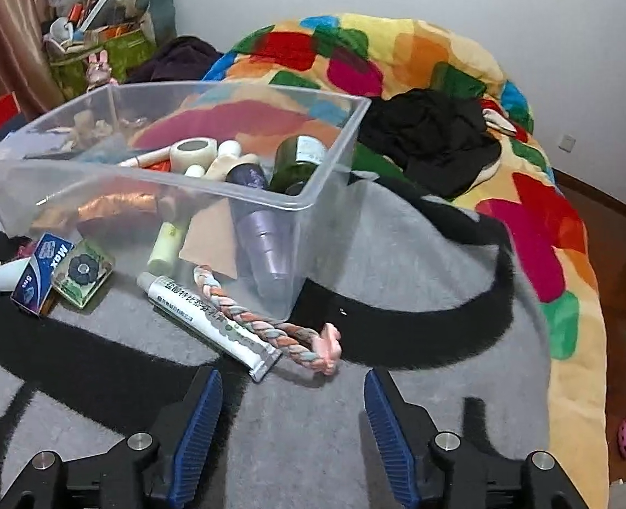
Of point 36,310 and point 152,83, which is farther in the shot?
point 152,83

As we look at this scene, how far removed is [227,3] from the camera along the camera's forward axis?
4.452 feet

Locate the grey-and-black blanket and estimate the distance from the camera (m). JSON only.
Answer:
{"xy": [407, 280], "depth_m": 0.191}

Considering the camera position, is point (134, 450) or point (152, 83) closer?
point (134, 450)

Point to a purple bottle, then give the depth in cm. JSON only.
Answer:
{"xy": [251, 175], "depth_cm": 19.9}

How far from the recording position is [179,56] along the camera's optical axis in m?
0.833

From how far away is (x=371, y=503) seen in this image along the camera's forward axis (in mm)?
102

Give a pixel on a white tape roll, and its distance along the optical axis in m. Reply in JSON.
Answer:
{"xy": [193, 151], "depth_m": 0.249}

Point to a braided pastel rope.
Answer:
[264,321]

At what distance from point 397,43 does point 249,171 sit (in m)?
0.723

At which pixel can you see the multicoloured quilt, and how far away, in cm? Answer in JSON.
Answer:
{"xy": [407, 55], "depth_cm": 69.8}

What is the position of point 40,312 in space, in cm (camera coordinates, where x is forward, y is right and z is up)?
(14.3, -15.3, -2.8)

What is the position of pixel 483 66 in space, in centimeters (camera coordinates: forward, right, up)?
(68.8, 43.4, 48.8)

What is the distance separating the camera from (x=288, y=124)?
0.831ft

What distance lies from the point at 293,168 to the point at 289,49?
0.667m

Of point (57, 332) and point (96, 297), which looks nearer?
point (57, 332)

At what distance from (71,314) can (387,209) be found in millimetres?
208

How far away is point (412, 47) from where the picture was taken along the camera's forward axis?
687 mm

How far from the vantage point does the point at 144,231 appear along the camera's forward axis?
0.145 meters

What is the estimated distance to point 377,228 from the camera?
0.726 ft

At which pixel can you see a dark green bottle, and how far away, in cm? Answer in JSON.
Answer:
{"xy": [297, 162], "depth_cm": 20.2}

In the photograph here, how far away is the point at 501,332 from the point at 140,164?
0.293m

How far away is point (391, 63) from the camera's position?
2.350ft
